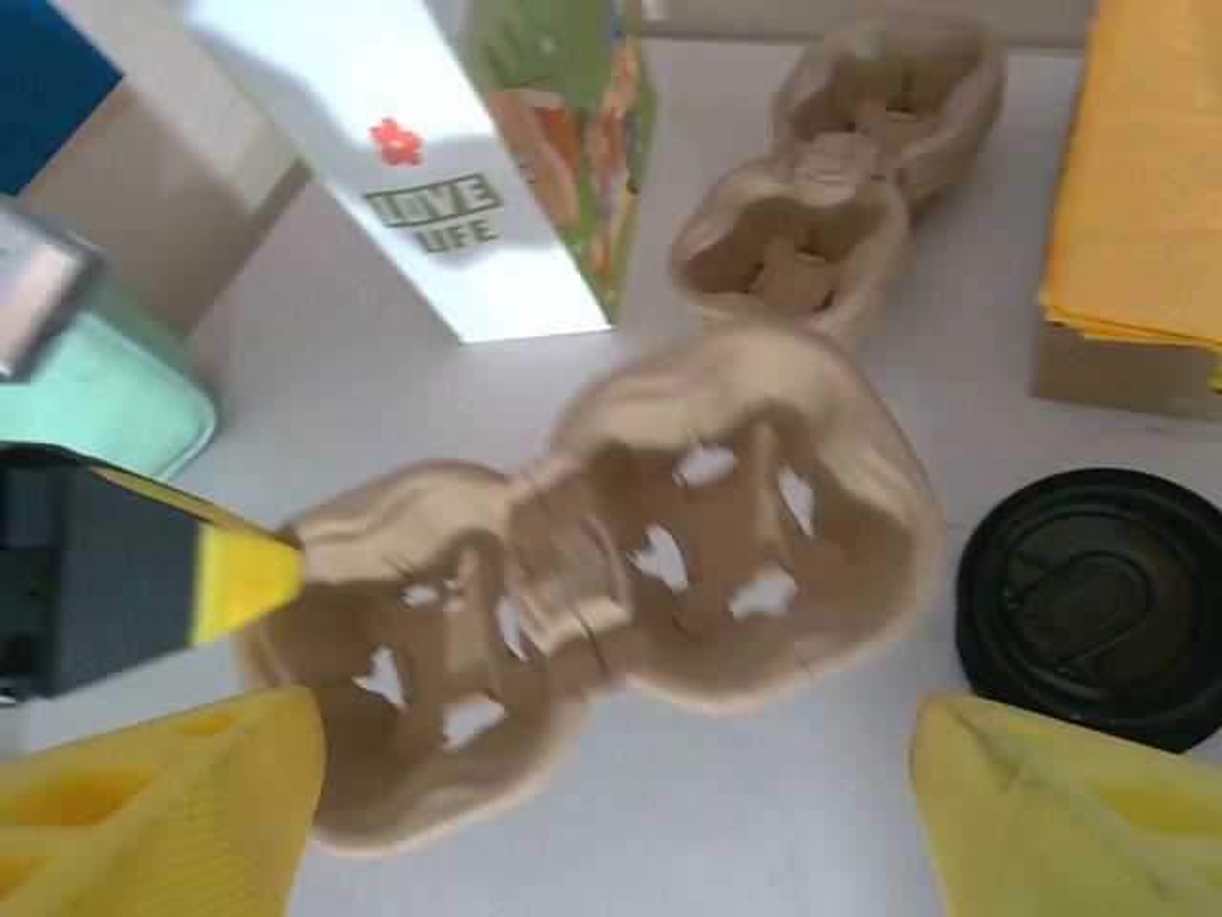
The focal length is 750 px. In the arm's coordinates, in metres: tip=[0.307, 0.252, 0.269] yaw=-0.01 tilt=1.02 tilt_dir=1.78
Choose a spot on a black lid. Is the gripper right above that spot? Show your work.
Black lid: at (1098, 602)
Spot straight below the gripper: (820, 833)
Gap right in the picture ≈ 0.110 m
Gap up in the picture ≈ 0.069 m
Picture right, in the arm's axes = (cos(yaw), sin(yaw)) = (cos(-0.01), sin(-0.01)) = (1.000, -0.010)
Picture up, in the arm's axes = (-sin(yaw), cos(yaw)) = (0.010, 1.000)
Move = gap right × picture right + gap up × picture up = 0.110 × (1.000, -0.010) + 0.069 × (0.010, 1.000) = (0.111, 0.068) m
New position = tip + move = (0.307, 0.252) + (0.111, 0.068) = (0.418, 0.320) m
Distance to move = √(0.111² + 0.068²) = 0.130 m
Lined up (within 0.02 m)? 0.130 ≥ 0.02, so no
